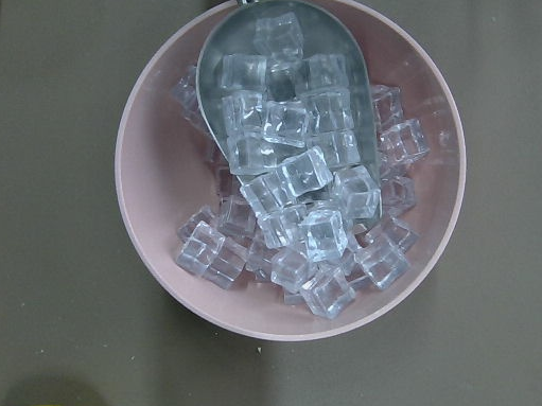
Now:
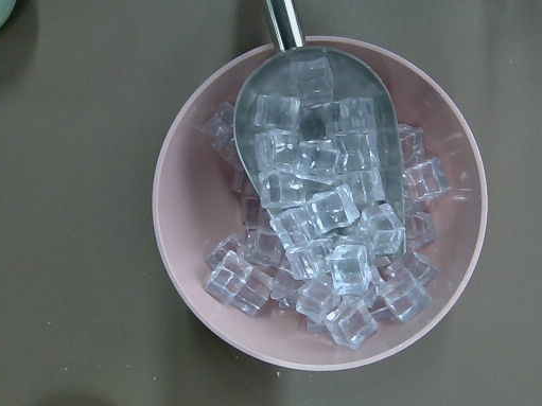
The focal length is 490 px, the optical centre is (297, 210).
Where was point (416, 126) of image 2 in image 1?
[393, 86]
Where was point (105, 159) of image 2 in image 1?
[74, 133]
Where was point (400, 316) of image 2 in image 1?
[379, 283]
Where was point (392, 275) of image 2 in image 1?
[371, 241]
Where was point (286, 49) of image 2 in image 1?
[249, 2]
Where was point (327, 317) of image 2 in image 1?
[303, 286]
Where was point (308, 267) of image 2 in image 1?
[281, 236]
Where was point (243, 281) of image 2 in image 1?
[215, 252]
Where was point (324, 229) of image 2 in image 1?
[295, 194]
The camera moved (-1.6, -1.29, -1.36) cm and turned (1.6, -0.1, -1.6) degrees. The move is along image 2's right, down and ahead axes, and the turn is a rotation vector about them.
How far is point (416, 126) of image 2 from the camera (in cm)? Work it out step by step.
Same point in image 1: (393, 86)
Lens distortion: small
With the camera's turn undone = (393, 86) rotated by (-1.6, 0.1, 1.6) degrees = (396, 103)
Parallax in y = 103 − 126 = -23 px
Pixels from centre = 103 − 210 = -107 px
Depth = (focal length × move down − pixels from centre × move ahead) ÷ parallax = (490 × (-1.29) − (-107) × (-1.36)) ÷ (-23) = (-632.1 − 145.52) ÷ (-23) = -777.62 ÷ (-23) = 33.8 cm
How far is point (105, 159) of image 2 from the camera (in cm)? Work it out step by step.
Same point in image 1: (74, 133)
Lens distortion: small
With the camera's turn undone = (74, 133) rotated by (-1.6, 0.1, 1.6) degrees = (78, 141)
Parallax in x = 78 − 105 = -27 px
Pixels from centre = 78 − 297 = -219 px
Depth = (focal length × move right − pixels from centre × move ahead) ÷ parallax = (490 × (-1.6) − (-219) × (-1.36)) ÷ (-27) = (-784 − 297.84) ÷ (-27) = -1081.84 ÷ (-27) = 40.1 cm
